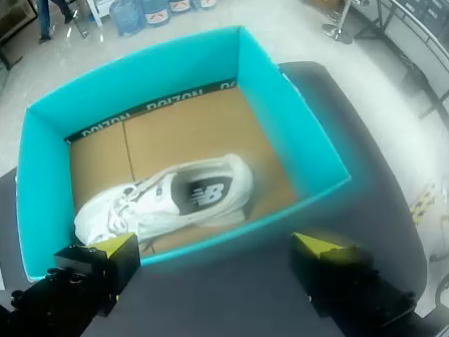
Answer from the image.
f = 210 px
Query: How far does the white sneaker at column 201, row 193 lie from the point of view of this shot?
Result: 29.5 cm
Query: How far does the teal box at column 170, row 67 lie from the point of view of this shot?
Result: 33.1 cm
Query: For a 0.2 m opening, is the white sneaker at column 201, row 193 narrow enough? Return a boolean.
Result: true
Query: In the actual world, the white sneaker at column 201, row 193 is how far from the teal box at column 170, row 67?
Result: 21.4 cm
